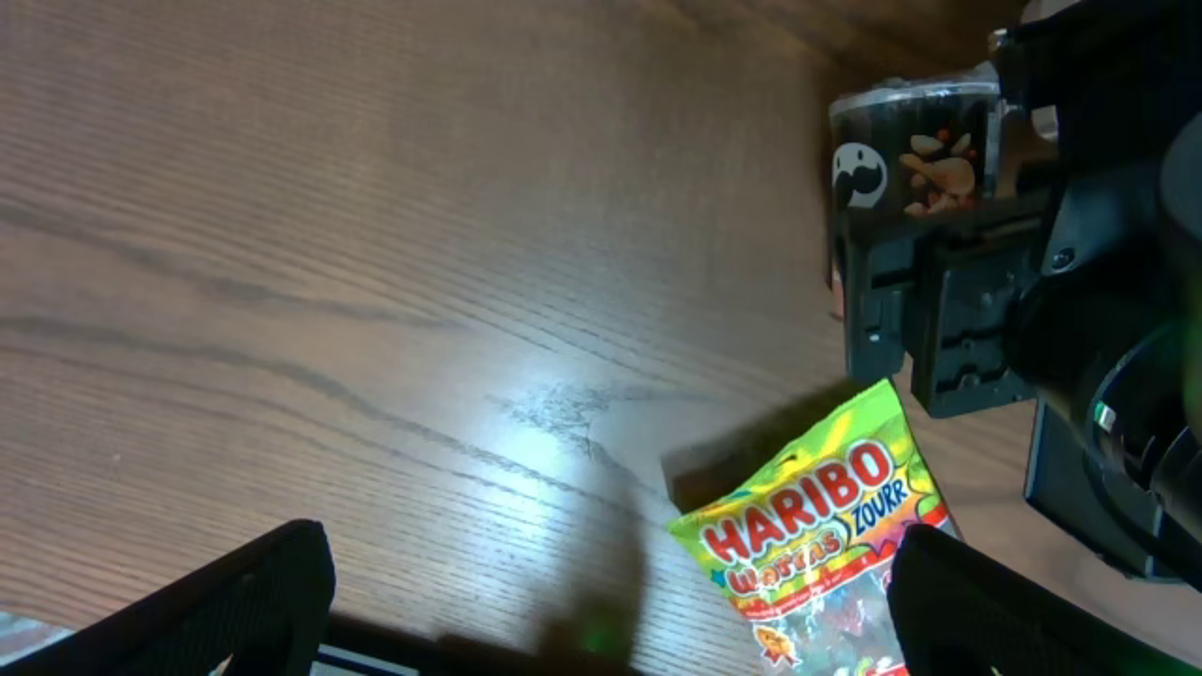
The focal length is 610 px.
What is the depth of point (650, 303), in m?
0.332
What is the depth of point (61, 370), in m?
0.360
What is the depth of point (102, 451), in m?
0.370
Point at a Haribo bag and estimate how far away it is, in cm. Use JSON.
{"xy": [791, 543], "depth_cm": 32.5}
